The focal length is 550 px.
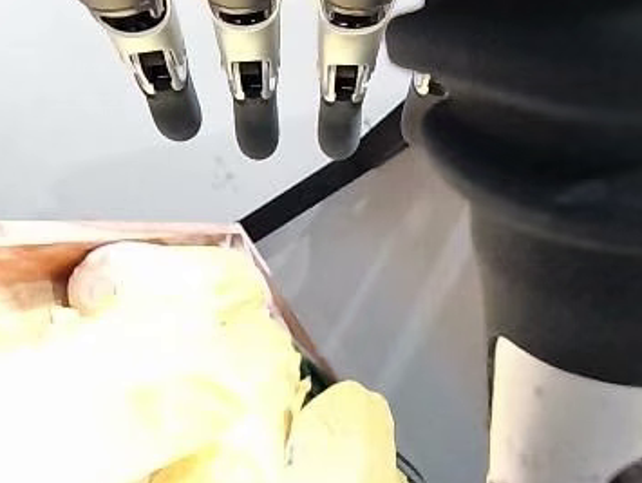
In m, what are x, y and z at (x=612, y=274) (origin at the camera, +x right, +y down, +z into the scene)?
(0.034, 0.004, 0.064)

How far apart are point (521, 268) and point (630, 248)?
13 millimetres

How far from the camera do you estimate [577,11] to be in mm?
54

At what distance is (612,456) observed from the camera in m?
0.073

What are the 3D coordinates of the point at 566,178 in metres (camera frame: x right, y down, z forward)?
(0.027, -0.007, 0.060)

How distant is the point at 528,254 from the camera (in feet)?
0.222

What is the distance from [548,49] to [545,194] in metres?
0.015

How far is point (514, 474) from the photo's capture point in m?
0.083

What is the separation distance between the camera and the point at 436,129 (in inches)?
2.71

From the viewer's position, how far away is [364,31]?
0.141 m

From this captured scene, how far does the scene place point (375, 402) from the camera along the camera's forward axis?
0.143m

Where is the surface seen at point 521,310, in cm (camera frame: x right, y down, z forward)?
(2.7, 0.9, 7.2)

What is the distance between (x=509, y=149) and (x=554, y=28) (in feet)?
0.042

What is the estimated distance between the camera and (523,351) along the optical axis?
0.245ft

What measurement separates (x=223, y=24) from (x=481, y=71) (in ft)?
0.349

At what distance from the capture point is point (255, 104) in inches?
6.99
